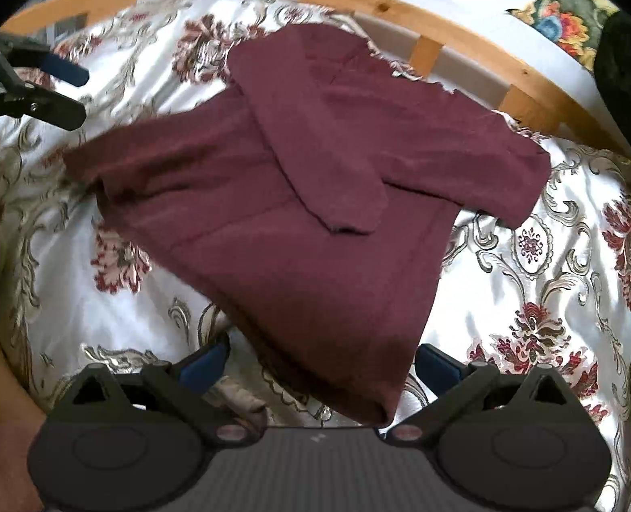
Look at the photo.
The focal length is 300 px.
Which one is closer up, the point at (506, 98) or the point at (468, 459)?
The point at (468, 459).

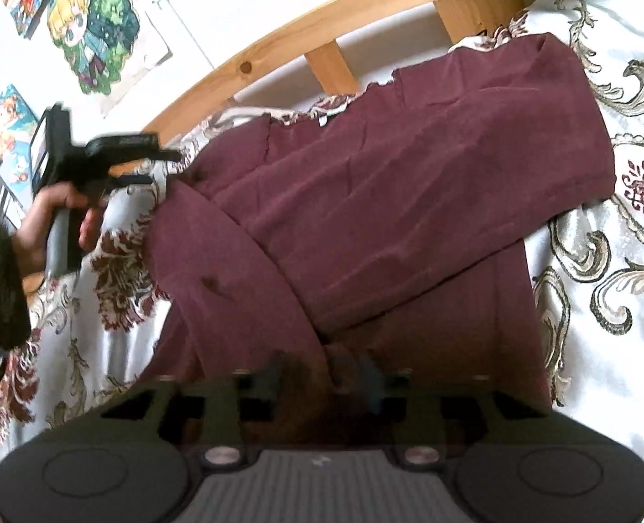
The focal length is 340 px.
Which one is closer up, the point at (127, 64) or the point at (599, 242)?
The point at (599, 242).

